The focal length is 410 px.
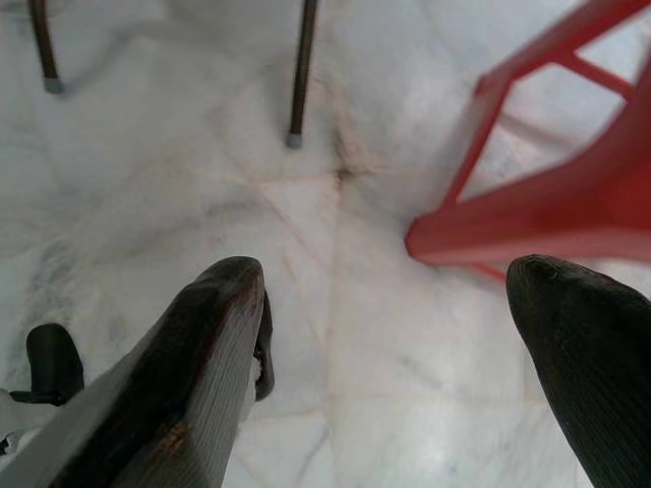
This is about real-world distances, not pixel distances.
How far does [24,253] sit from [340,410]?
583 mm

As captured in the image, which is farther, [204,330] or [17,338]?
[17,338]

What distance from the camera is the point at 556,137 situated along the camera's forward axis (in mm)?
677

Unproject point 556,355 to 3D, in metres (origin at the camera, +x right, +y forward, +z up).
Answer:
(0.045, 0.081, -0.022)

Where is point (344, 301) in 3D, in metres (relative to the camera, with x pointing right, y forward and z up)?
(0.030, 0.678, -0.098)

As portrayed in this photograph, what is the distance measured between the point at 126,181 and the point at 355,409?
535 millimetres

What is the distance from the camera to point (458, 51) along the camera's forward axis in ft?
2.289

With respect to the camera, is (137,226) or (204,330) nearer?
(204,330)

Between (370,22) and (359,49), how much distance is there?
0.050 meters

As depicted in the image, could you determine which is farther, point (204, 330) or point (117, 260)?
point (117, 260)

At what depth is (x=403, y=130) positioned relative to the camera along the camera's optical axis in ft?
2.269

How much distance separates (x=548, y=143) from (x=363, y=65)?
33.3 centimetres

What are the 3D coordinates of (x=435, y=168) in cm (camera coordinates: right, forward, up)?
(18.4, 69.1, 12.4)

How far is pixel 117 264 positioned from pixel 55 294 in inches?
4.46

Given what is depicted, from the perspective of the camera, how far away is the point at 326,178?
2.255ft

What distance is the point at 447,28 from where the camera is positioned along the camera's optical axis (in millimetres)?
697

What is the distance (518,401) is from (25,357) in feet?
2.682

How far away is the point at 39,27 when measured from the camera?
619 millimetres

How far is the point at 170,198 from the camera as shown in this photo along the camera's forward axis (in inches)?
26.95

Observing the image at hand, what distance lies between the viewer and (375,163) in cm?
68.9

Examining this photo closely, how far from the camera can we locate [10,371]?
2.225 ft
